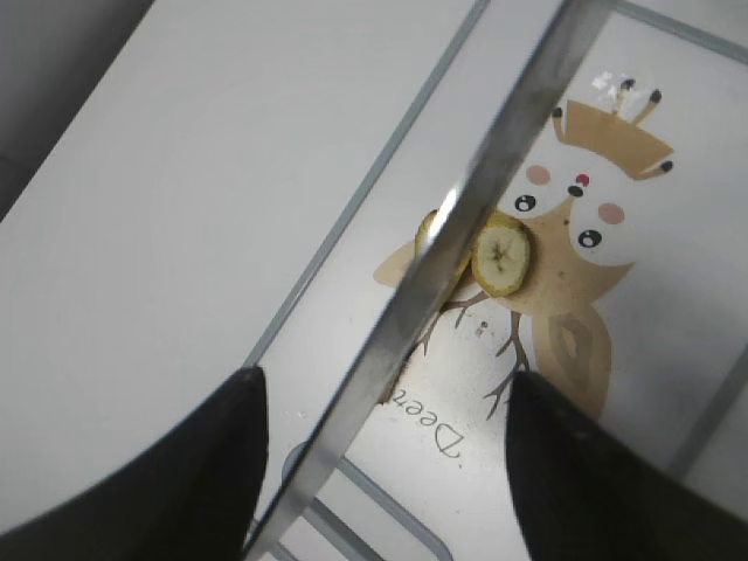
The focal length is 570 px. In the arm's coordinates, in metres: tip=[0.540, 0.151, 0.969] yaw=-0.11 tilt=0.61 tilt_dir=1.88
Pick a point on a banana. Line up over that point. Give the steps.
Banana: at (499, 262)
Where the gripper would land: (482, 391)
Offset right in the image ≈ 0.013 m
Offset up in the image ≈ 0.065 m
Image right, in the arm's axes = (cos(yaw), sin(yaw)) = (cos(-0.11), sin(-0.11)) = (0.994, -0.110)
Image up, in the arm's axes = (-sin(yaw), cos(yaw)) = (0.110, 0.994)
Move = offset right * image right + offset up * image up = 0.013 * (0.994, -0.110) + 0.065 * (0.110, 0.994) = (0.020, 0.063) m
Target = tip + move = (0.540, 0.151) + (0.020, 0.063) = (0.560, 0.214) m
Distance to move = sqrt(0.020^2 + 0.063^2) = 0.066 m
Lined up before the move (within 0.02 m)? 0.066 >= 0.02, so no
